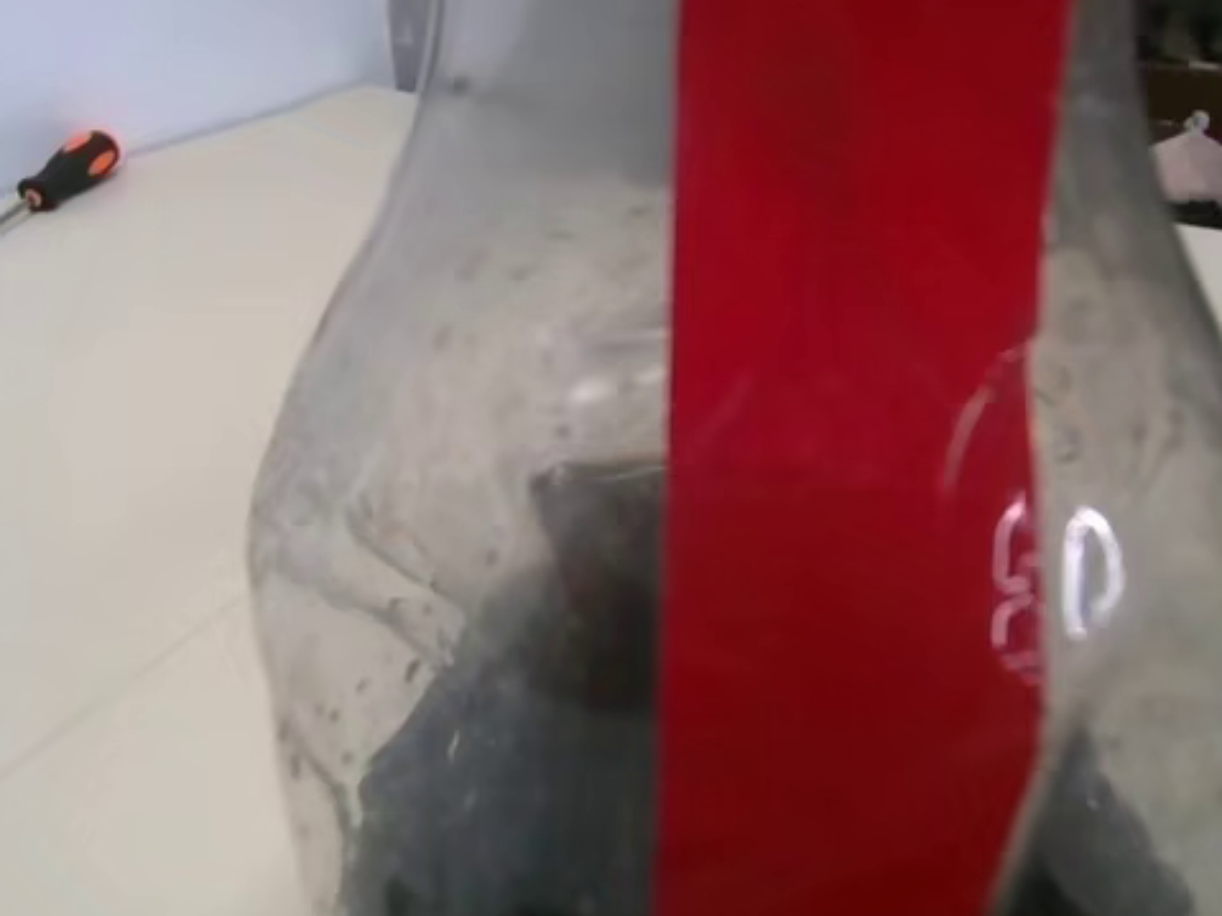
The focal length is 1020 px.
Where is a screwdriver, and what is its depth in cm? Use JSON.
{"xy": [88, 159], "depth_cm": 59.2}
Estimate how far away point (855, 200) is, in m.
0.063
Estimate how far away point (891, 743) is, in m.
0.064
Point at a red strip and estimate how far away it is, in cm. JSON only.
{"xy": [876, 14], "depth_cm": 6.1}
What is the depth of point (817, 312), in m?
0.063
